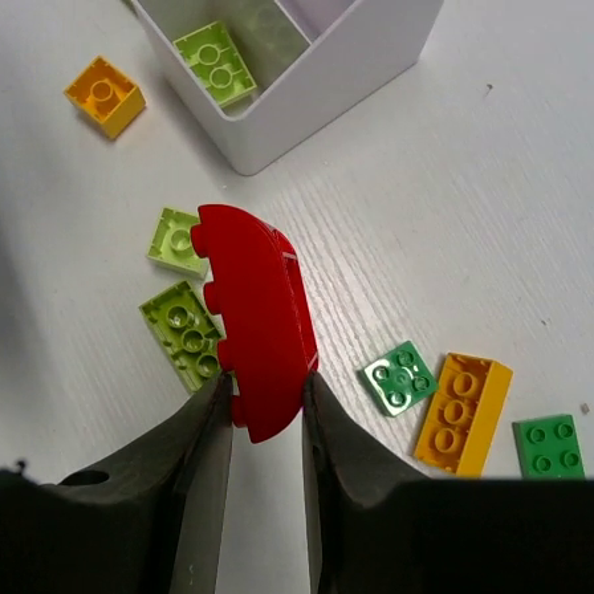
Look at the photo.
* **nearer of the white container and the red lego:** The red lego
